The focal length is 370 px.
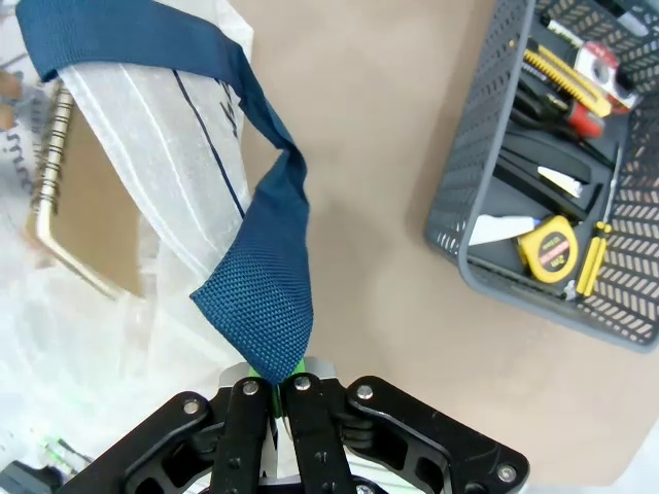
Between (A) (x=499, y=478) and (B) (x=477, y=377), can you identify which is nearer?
(A) (x=499, y=478)

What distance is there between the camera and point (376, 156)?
33.1 centimetres

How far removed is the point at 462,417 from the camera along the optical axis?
14.13 inches

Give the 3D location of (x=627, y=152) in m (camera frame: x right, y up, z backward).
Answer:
(0.316, 0.107, -0.299)

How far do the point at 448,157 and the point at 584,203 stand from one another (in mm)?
153

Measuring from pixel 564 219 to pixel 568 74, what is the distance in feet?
0.466

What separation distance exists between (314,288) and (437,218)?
0.132 m

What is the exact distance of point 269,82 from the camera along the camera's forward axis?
32.9 centimetres

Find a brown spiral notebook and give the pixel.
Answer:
(87, 217)

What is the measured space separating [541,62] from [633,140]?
0.138 m

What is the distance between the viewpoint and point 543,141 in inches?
11.91

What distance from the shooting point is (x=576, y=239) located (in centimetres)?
30.3

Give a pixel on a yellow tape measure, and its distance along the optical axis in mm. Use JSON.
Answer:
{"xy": [546, 251], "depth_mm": 310}

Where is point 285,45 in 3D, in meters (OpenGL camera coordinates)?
(-0.043, 0.201, -0.323)

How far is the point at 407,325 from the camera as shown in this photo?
35.0 cm

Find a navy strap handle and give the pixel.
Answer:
(257, 278)

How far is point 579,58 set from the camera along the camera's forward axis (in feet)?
0.908

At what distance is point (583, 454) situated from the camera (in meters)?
0.354

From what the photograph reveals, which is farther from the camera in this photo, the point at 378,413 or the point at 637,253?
the point at 637,253

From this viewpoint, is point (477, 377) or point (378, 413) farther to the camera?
point (477, 377)
